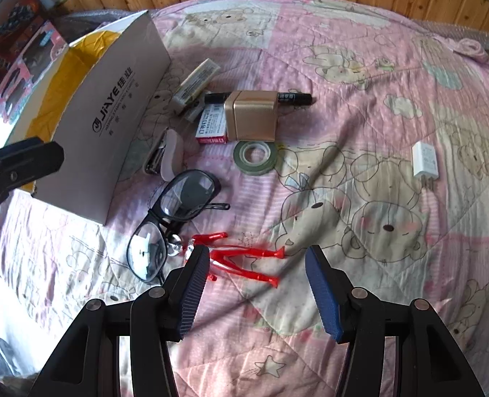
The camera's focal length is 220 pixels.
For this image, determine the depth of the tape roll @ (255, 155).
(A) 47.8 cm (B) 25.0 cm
B

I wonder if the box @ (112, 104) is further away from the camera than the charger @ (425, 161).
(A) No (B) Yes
B

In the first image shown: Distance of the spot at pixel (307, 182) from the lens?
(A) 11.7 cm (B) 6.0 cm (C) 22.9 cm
C

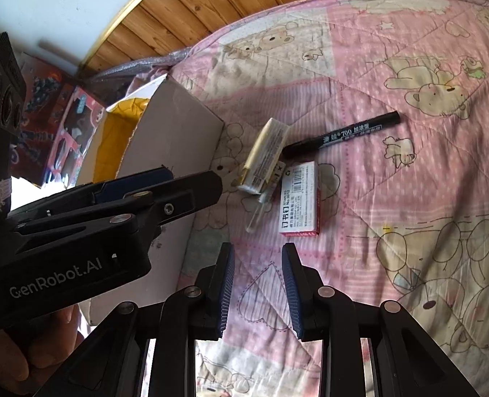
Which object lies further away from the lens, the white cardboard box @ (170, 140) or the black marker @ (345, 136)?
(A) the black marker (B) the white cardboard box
B

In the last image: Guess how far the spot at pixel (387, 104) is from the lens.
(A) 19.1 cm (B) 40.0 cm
A

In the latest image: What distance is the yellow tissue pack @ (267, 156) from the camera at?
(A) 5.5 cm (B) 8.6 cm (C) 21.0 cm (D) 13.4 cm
C

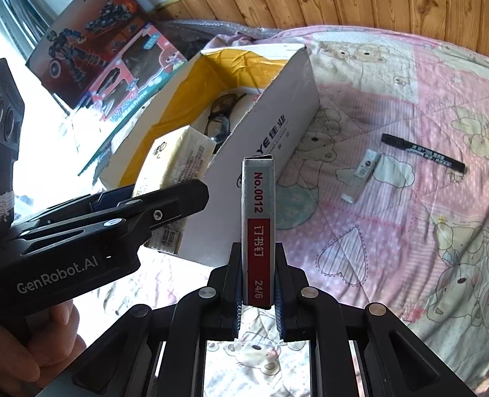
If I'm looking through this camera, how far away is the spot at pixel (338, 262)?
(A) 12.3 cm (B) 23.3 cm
B

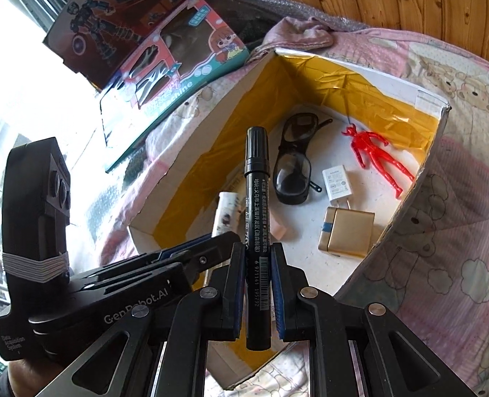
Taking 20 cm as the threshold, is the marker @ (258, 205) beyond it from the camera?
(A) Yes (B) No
B

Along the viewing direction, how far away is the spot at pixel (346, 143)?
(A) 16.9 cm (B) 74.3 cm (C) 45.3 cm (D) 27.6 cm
D

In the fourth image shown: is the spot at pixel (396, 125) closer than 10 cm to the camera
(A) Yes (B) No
B

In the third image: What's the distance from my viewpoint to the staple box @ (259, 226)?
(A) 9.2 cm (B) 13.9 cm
A

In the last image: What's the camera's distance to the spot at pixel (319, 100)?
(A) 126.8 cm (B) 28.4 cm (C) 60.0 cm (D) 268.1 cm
B

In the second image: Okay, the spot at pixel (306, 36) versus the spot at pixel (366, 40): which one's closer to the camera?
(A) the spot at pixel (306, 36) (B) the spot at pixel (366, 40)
B

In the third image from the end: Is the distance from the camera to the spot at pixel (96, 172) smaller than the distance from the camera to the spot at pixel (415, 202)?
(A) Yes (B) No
B

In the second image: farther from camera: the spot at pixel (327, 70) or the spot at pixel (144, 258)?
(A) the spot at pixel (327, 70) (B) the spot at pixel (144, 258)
A

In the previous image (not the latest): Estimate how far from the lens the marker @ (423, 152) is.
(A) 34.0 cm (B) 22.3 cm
B

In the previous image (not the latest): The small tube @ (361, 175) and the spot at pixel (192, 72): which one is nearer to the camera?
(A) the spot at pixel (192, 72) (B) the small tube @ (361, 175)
B

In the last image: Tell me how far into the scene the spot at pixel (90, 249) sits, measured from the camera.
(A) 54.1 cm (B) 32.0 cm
A

